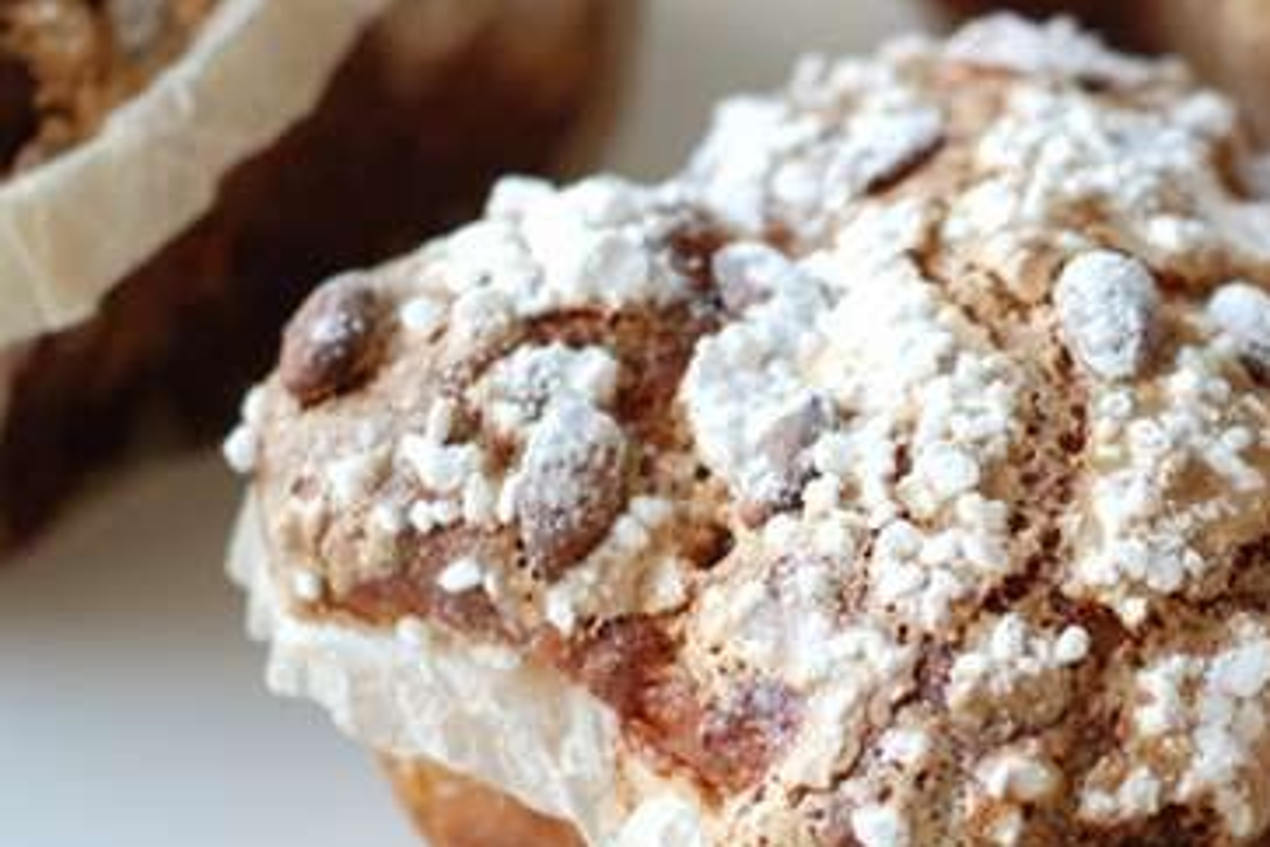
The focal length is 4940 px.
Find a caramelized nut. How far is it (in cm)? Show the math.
Pixel: (568, 495)
Edges: (537, 575), (600, 425)
Span in the image = √((600 − 537)² + (575 − 425)²) = 163 px
Actual span ≈ 1.8 cm
Distance = focal length × actual span ÷ span in the image = 4940 × 1.8 ÷ 163 = 54.6 cm
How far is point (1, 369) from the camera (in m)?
0.60
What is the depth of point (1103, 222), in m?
0.57
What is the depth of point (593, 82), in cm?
68.4
